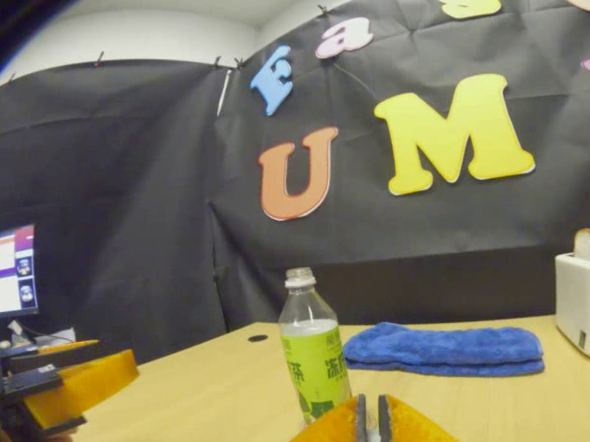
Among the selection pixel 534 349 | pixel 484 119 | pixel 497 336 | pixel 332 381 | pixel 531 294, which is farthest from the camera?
pixel 484 119

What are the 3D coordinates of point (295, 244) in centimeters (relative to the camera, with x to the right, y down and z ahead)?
(0.0, 7.8, 87.2)

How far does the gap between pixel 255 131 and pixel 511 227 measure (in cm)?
96.9

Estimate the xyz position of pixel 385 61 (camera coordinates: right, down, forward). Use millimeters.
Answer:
(227, -568, 763)

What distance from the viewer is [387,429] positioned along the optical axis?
88mm

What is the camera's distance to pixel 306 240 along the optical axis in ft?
2.785

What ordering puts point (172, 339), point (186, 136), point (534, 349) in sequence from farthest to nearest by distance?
point (186, 136) > point (172, 339) > point (534, 349)

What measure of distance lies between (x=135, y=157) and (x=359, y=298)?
1014 millimetres

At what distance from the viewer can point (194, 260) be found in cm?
104.9

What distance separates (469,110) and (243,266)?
2.883 feet

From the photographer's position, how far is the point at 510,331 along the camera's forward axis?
37.2 cm

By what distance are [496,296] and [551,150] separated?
0.391 m

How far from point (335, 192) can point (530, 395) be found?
0.706m

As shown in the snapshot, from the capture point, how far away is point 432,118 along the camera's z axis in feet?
2.120

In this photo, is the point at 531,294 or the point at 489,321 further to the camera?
the point at 489,321

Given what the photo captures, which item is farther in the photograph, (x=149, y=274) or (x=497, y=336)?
(x=149, y=274)

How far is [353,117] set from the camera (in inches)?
32.18

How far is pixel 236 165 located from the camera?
3.702 feet

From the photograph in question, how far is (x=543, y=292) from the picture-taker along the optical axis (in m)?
0.434

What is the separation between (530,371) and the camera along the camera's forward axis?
256 millimetres

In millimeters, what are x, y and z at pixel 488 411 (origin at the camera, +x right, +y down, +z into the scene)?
(204, 242, 212)

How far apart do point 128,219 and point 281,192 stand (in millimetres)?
565

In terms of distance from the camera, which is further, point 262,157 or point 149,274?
point 262,157
